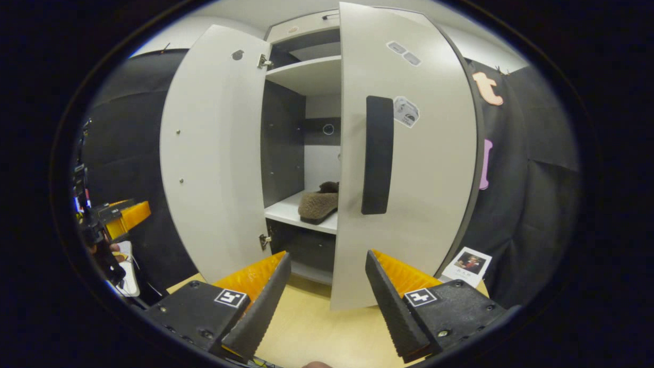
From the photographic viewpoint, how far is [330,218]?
1.595 feet

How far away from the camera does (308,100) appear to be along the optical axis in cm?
67.4

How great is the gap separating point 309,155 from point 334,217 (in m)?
0.354

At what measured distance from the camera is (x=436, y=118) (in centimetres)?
22.0

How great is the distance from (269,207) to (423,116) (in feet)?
1.724

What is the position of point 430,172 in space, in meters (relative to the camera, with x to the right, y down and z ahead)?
(0.175, -0.023, 0.249)

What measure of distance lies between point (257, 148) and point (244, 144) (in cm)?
4.8

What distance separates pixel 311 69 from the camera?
1.201 ft

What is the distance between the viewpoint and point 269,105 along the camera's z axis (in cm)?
48.0

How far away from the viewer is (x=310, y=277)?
453 mm

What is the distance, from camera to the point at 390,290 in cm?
7.9

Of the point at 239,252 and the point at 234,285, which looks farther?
the point at 239,252

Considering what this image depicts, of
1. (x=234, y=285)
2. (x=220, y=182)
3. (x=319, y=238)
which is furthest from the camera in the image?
(x=319, y=238)

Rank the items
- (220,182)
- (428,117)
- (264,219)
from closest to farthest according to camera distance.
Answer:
(428,117), (220,182), (264,219)

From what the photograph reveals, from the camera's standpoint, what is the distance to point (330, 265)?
0.517 meters

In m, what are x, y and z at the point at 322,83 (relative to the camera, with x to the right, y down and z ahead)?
(-0.013, -0.366, 0.457)

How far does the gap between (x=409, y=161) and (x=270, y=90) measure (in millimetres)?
494

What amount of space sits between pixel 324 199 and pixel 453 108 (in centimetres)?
38.8

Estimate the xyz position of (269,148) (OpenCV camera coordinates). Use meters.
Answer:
(-0.183, -0.129, 0.511)

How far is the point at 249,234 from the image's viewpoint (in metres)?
0.441

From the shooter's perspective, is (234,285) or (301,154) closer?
(234,285)

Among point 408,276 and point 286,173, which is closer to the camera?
point 408,276

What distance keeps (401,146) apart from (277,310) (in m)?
0.628
